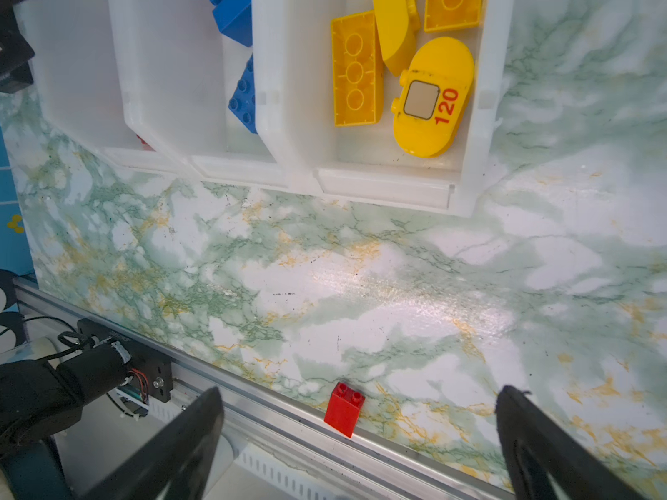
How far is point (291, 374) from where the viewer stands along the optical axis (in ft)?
1.046

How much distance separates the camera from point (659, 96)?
0.140m

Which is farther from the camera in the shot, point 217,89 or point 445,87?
point 217,89

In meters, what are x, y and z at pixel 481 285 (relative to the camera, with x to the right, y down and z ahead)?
(0.115, 0.025, 0.207)

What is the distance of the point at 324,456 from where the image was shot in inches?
12.87

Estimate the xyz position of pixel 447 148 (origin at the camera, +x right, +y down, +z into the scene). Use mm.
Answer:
(77, -64, 179)

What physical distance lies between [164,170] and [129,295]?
235 millimetres

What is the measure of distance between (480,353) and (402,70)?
20.9cm

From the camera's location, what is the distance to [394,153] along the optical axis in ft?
0.690

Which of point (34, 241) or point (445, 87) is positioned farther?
point (34, 241)

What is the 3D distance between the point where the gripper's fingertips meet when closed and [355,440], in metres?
0.247

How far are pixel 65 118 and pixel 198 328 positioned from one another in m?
0.239

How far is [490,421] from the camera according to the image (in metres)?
0.228

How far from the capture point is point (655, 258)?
156 millimetres

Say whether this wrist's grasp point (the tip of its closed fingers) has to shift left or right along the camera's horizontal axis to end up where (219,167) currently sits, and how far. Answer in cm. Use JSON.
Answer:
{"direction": "left", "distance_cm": 10.0}

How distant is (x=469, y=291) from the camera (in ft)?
0.696

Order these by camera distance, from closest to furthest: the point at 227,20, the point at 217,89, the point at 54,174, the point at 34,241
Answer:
the point at 227,20 → the point at 217,89 → the point at 54,174 → the point at 34,241

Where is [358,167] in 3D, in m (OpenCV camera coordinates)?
(0.019, -0.055, 0.197)

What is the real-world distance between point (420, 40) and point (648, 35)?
0.413 ft

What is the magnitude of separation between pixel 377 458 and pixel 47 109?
0.433 metres

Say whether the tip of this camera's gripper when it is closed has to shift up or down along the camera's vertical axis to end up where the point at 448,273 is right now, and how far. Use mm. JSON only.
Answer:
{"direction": "up", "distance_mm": 31}

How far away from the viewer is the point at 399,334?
24.8cm

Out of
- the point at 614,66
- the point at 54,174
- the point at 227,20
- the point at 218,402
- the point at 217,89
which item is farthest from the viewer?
the point at 54,174

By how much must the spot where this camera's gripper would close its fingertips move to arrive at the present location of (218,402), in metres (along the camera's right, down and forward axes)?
(-0.045, -0.001, 0.002)

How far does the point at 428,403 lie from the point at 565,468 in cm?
21.0

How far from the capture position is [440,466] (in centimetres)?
26.0
